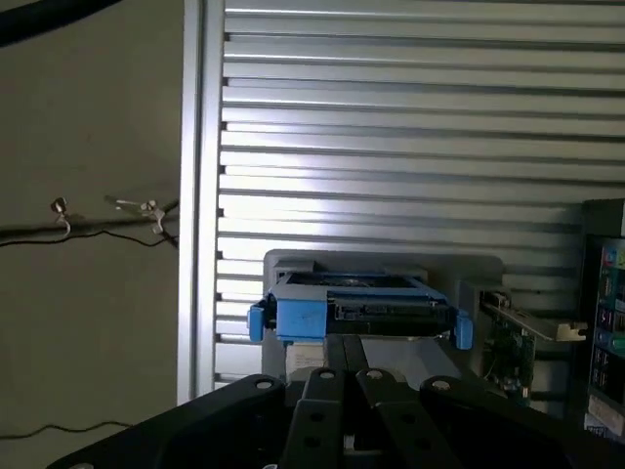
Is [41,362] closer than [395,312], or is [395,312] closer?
[395,312]

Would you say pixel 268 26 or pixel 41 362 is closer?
pixel 268 26

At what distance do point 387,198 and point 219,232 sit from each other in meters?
0.160

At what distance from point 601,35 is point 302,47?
0.261 meters

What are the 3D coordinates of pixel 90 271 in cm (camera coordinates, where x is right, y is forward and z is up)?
(-73.6, 126.5, -10.8)

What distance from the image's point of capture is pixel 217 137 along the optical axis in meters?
0.354

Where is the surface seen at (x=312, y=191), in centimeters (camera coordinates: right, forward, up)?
(0.0, 35.5, 4.3)

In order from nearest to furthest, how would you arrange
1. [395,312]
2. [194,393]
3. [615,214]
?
[395,312] < [615,214] < [194,393]

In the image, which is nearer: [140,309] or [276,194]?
[276,194]

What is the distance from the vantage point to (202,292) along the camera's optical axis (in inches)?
14.44

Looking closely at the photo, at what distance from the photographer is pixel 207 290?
1.197 feet

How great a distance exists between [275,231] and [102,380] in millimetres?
1244

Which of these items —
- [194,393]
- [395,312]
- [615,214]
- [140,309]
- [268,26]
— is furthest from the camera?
[140,309]

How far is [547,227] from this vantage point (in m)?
0.346

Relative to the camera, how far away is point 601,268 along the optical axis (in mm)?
323

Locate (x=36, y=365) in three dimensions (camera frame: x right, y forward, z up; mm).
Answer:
(-947, 1305, -437)

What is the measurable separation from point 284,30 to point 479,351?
331 mm

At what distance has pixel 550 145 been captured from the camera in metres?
0.340

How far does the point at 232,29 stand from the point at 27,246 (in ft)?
4.270

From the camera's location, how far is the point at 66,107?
4.140 feet

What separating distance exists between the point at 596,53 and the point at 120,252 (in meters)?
1.288

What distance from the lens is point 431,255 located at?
0.349 metres

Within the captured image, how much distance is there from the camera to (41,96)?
1.268 metres
